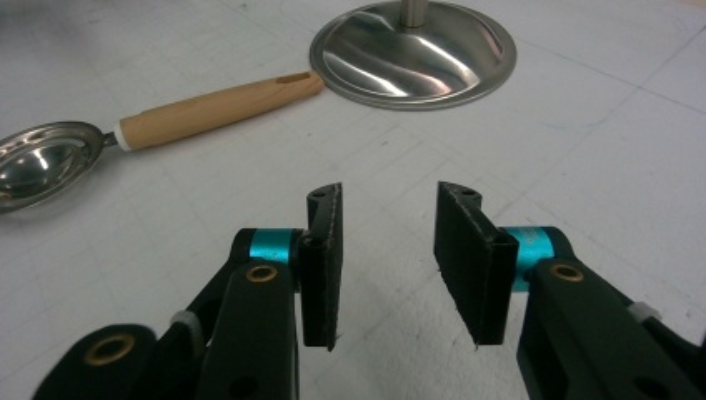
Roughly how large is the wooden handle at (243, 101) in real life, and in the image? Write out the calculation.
Real size ≈ 12.1 cm
Edges: (116, 138), (320, 80)
Size in pixels = sqrt((320 - 116)^2 + (138 - 80)^2) = 212 px
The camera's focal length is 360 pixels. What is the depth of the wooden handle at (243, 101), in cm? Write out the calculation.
Distance = focal length * real size / size in pixels = 360 * 12.1 / 212 = 20.5 cm
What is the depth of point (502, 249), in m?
0.070
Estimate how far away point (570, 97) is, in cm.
21.7
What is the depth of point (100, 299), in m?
0.154
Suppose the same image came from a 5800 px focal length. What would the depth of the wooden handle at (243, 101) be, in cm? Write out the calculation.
Distance = focal length * real size / size in pixels = 5800 * 12.1 / 212 = 331.0 cm
